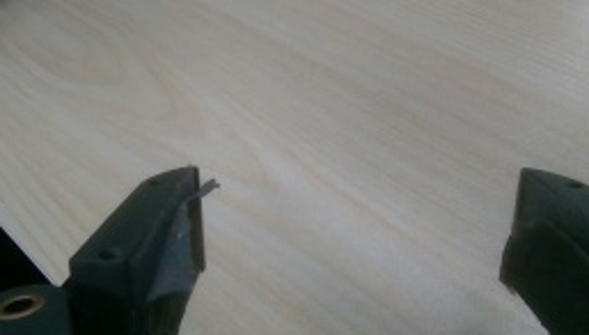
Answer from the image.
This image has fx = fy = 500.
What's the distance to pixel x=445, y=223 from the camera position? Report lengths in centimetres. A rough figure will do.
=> 14 cm
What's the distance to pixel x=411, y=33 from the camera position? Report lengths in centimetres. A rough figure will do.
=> 18 cm
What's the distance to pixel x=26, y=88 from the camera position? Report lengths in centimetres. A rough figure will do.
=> 19 cm
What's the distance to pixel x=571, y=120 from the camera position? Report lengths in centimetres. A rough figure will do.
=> 15 cm
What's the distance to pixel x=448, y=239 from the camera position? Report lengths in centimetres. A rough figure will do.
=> 13 cm
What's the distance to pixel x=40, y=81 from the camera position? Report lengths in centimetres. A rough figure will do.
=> 19 cm
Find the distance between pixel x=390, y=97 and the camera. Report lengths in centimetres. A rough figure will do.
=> 16 cm
